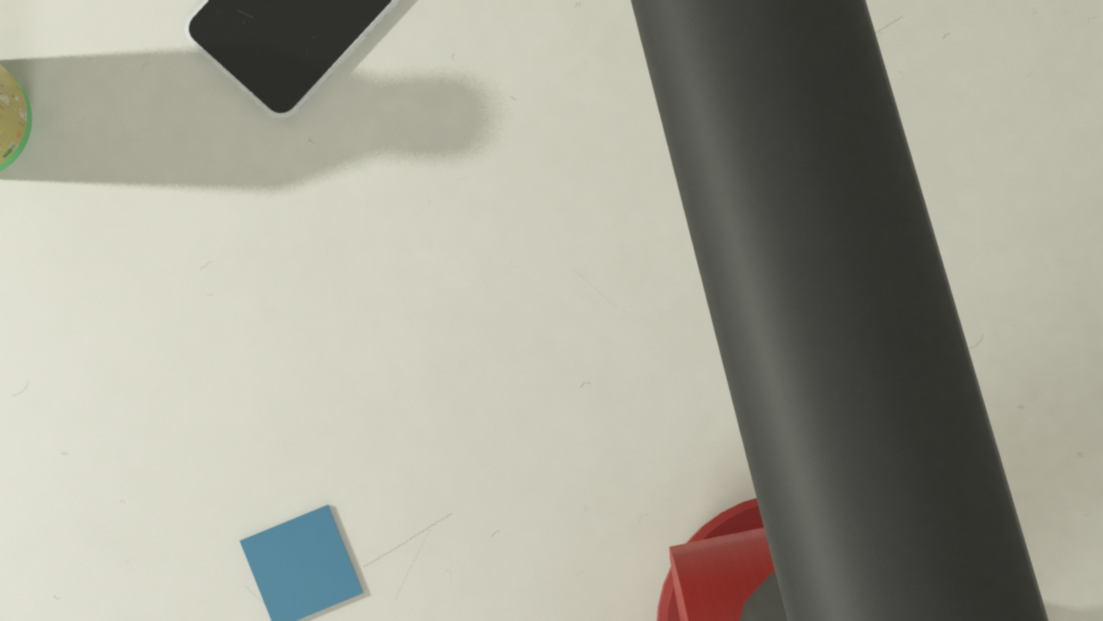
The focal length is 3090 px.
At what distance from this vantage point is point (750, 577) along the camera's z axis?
4.398ft

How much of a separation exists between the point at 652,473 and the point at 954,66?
24.7 cm

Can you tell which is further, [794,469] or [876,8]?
[876,8]

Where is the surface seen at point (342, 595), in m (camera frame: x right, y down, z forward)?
(-0.100, 0.137, 1.480)

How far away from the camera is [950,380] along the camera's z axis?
0.923 meters

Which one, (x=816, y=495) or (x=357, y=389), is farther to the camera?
(x=357, y=389)

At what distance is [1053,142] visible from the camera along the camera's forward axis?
150.1 cm

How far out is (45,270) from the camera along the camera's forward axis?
149.6 cm

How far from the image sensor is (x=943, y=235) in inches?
58.94

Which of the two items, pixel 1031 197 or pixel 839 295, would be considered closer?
pixel 839 295

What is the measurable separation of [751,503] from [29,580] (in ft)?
1.144

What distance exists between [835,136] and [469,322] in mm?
558

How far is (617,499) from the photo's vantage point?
148.6cm

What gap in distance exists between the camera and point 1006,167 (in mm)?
1500

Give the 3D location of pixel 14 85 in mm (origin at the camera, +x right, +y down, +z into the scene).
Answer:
(-255, -106, 1462)

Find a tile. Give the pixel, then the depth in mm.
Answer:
(302, 566), 1481 mm

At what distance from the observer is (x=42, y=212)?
1498 millimetres

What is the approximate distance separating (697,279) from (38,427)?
326mm
